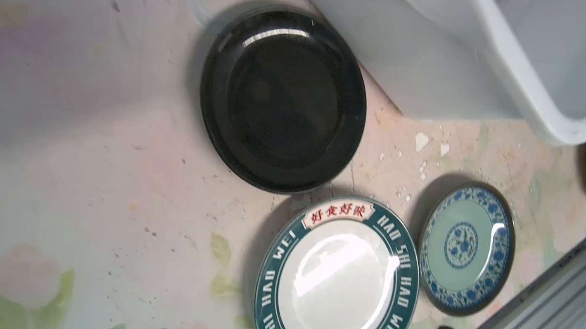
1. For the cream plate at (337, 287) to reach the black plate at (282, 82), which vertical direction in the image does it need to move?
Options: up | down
up
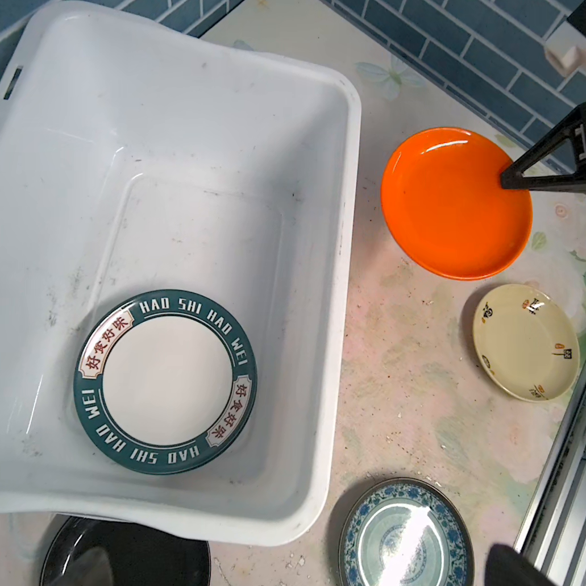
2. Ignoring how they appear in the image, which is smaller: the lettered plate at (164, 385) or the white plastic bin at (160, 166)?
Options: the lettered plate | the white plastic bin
the lettered plate
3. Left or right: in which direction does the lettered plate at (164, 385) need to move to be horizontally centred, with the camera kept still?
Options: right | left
right
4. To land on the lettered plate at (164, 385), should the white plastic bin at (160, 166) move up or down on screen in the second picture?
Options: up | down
down
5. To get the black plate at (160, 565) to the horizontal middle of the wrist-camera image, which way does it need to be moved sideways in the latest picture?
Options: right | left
right
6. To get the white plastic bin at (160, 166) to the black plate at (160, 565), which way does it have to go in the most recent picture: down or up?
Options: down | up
down
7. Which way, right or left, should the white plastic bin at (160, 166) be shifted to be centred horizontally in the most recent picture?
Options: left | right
right
